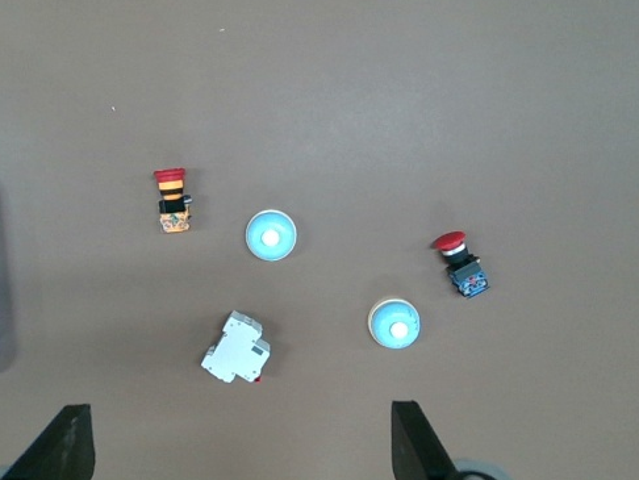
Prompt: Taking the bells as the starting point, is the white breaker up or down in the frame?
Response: down

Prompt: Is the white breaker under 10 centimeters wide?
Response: yep

